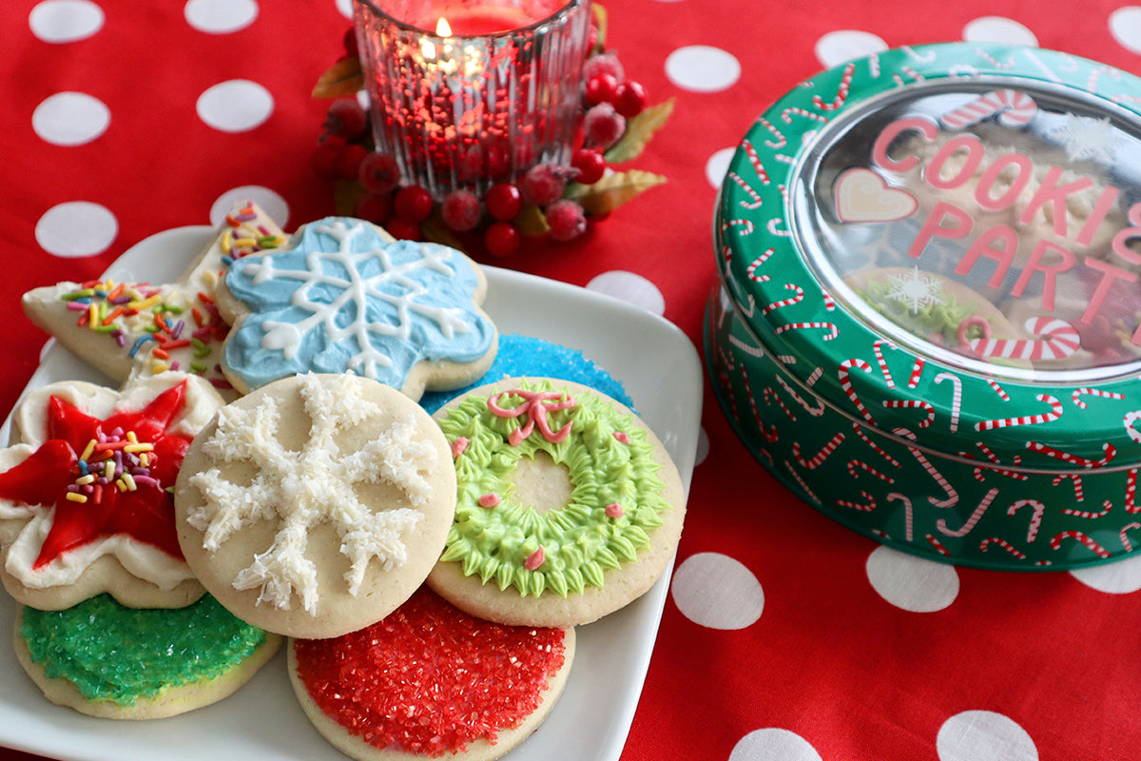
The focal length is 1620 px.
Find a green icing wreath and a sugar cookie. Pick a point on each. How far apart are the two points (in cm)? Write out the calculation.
Green icing wreath: at (567, 527), depth ≈ 43.1 cm
Sugar cookie: at (316, 503), depth ≈ 40.8 cm
Difference across the image ≈ 6.4 cm
Depth difference = 43.1 - 40.8 = 2.3 cm
Distance = √(difference across the image² + depth difference²) = √(6.4² + 2.3²) = 6.8 cm
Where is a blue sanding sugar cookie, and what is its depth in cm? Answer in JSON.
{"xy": [536, 366], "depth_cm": 47.8}
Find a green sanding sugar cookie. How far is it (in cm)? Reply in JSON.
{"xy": [136, 647], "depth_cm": 41.2}
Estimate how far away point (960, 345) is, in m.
0.437
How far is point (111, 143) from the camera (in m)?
0.560
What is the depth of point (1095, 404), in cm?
42.3
